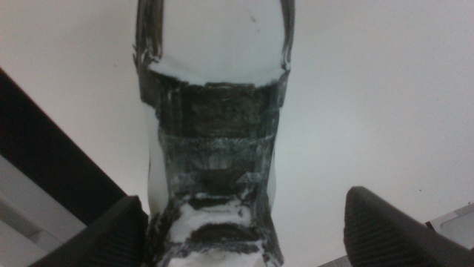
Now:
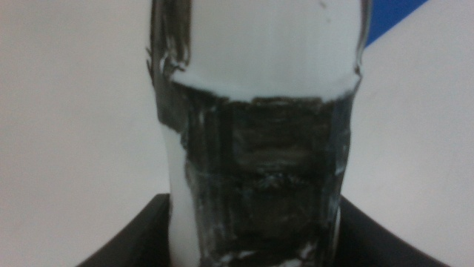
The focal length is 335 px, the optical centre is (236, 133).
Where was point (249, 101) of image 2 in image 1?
moved
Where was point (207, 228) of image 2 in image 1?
moved
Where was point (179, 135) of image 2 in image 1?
moved
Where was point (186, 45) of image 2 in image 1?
moved
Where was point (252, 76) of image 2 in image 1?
moved
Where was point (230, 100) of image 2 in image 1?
moved
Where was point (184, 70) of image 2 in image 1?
moved
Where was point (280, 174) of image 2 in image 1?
moved
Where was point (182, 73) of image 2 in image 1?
moved
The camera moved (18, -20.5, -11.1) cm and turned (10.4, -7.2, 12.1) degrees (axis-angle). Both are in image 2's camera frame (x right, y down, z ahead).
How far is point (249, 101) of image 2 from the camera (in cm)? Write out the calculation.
Same point in image 1: it moved, so can't triangulate
Estimated depth: about 6.8 cm
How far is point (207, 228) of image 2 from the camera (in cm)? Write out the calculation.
Same point in image 1: it moved, so can't triangulate
Estimated depth: about 7.4 cm
